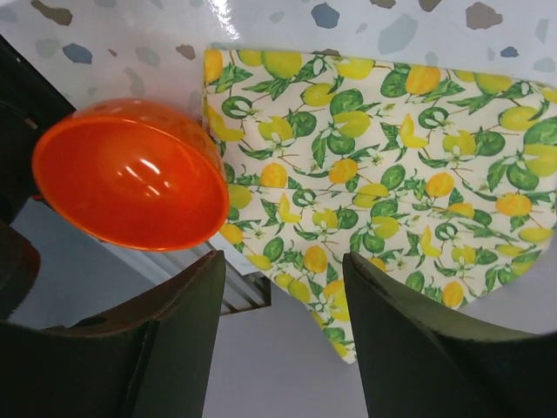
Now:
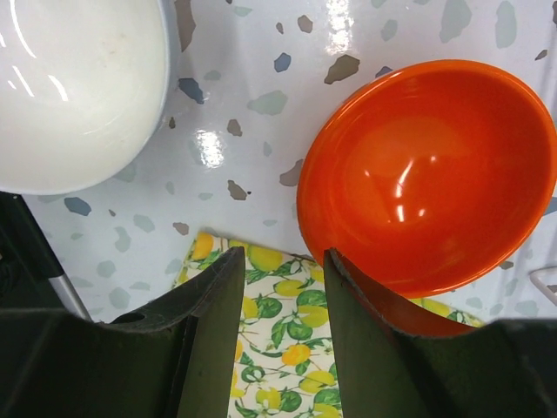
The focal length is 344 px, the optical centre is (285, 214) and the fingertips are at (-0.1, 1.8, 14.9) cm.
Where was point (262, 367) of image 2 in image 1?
[311, 189]
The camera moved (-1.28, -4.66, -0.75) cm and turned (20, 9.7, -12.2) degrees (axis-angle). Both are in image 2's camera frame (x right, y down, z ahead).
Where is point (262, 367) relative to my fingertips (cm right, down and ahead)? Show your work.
Same point in image 1: (311, 189)
Lens distortion: small
Corrected for the turn = (311, 189) rotated by (-20, -9.7, 12.2) degrees = (244, 311)
Disparity in y = 311 - 367 = -56 px
Pixels from centre = 311 - 214 = 97 px
Depth = (focal length × move down - pixels from centre × move ahead) / disparity = (344 × (-4.66) - 97 × (-0.75)) / (-56) = (-1603.04 - (-72.75)) / (-56) = -1530.29 / (-56) = 27.3 cm
Right of the camera = (x - centre x) × depth / focal length = (262 - 285) × 27.3 / 344 = -1.8 cm
Down from the camera = (y - centre y) × depth / focal length = (367 - 214) × 27.3 / 344 = 12.1 cm
Offset = (right, down, depth) - fingertips = (-1.8, 12.1, 27.3) - (-0.1, 1.8, 14.9) = (-1.7, 10.3, 12.4) cm
Between the fingers? no
